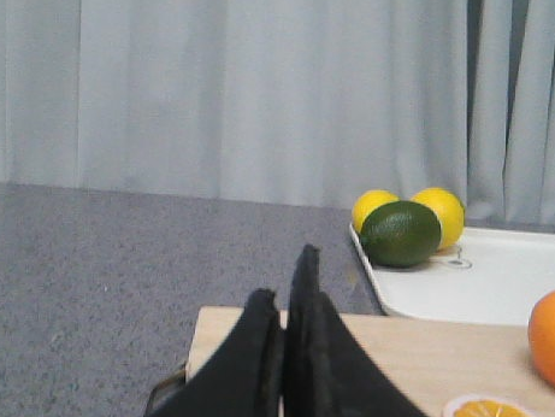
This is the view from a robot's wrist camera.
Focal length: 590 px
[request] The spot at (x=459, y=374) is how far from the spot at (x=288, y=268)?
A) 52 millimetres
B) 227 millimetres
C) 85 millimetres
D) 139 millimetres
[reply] B
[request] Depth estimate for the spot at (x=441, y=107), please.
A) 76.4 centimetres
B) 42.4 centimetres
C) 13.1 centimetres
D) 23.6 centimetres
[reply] A
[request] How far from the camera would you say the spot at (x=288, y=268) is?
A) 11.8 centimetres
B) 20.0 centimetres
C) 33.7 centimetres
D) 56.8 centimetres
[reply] D
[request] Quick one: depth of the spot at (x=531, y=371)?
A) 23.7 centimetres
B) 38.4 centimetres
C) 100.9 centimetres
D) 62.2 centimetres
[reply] B
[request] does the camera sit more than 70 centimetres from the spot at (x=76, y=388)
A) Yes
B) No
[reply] B
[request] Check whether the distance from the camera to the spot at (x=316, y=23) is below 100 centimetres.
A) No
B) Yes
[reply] B
